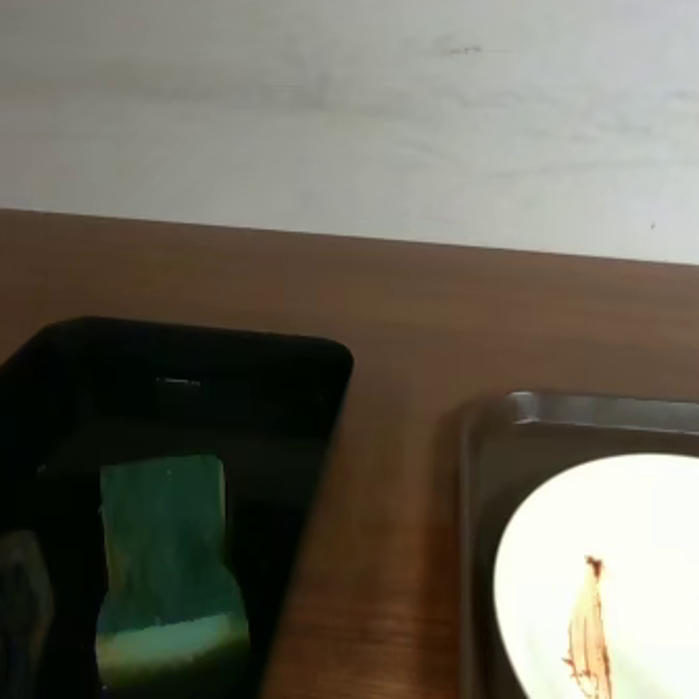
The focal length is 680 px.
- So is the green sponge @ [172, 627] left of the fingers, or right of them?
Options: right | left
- left
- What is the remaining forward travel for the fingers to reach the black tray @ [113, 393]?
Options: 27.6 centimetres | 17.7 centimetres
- 27.6 centimetres
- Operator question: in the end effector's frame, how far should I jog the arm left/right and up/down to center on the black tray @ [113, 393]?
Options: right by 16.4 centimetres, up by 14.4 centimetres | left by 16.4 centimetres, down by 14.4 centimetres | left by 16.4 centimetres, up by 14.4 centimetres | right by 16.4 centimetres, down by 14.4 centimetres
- left by 16.4 centimetres, down by 14.4 centimetres
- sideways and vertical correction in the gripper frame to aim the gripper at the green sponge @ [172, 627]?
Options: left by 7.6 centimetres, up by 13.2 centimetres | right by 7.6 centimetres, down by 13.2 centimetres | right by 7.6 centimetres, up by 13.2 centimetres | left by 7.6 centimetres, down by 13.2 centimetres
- left by 7.6 centimetres, down by 13.2 centimetres
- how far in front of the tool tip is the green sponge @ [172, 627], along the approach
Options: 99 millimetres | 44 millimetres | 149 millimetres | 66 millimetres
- 99 millimetres
